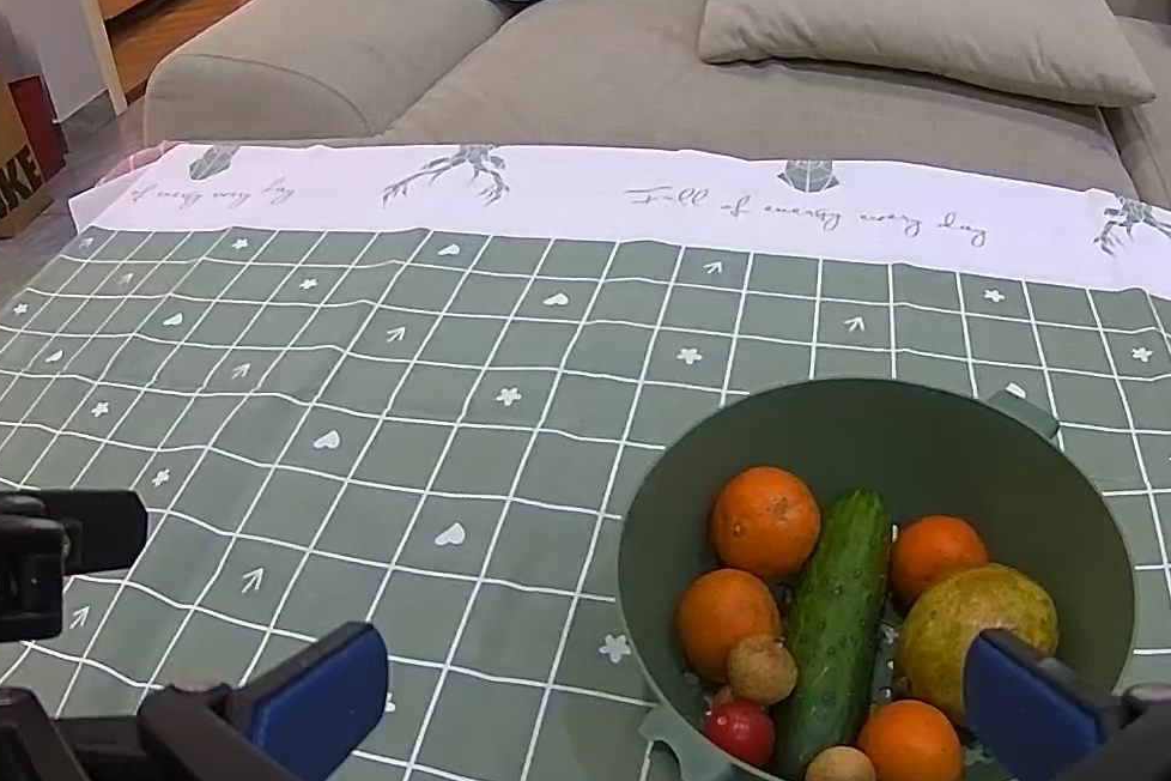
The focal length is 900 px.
Suppose two copies of the cucumber slid sideways at the same speed in opposite directions. Which way, left or right, is the one that exits the photo first going?
right

If the camera were level and pointing due north, would the large yellow-green fruit at (975, 599) be toward the east or west?
east

